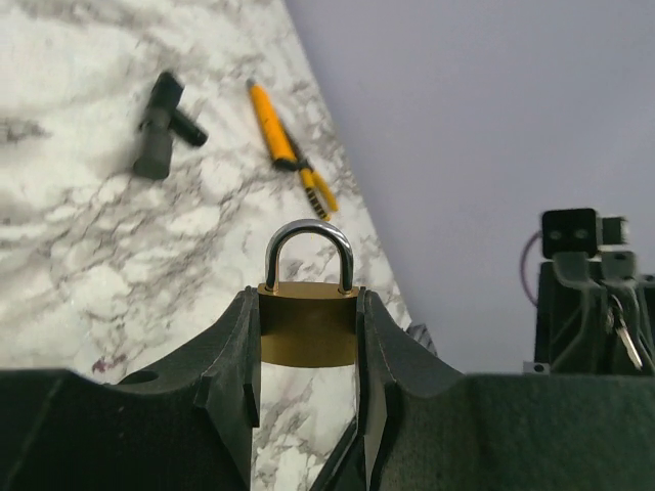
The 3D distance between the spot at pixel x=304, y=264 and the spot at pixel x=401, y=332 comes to 0.426 metres.
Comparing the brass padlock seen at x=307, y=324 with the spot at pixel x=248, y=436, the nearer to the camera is the spot at pixel x=248, y=436.
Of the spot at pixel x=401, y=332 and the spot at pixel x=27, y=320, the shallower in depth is the spot at pixel x=401, y=332.
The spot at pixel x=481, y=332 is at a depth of 0.780 metres.
